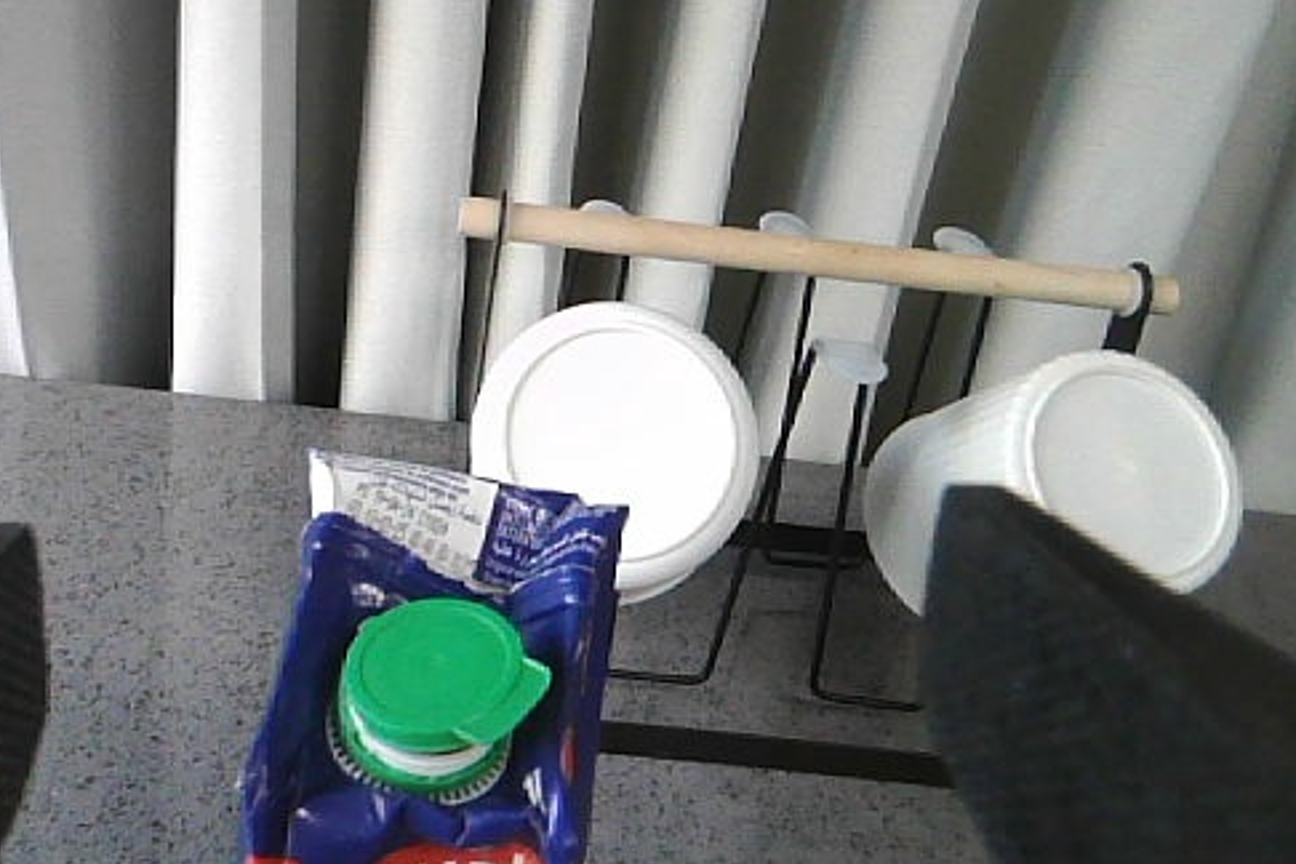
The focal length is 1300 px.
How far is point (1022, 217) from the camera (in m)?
0.606
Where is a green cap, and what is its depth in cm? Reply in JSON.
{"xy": [441, 678], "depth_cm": 21.9}
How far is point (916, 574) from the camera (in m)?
0.443
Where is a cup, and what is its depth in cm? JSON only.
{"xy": [1092, 436], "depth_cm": 39.3}
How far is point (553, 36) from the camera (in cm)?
54.7
